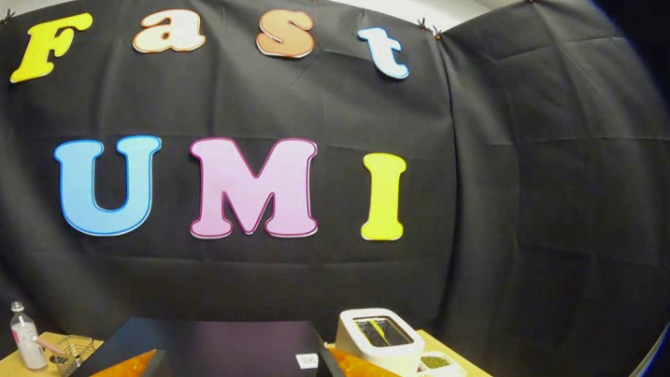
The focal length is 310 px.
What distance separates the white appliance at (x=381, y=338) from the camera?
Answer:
46.5 centimeters.
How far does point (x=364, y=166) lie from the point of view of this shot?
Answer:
96.9 centimeters.
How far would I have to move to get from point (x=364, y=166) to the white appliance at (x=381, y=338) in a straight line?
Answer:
62.0 centimeters.
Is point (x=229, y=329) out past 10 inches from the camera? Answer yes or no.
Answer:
Yes.
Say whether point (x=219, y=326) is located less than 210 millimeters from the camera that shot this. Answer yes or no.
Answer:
No.
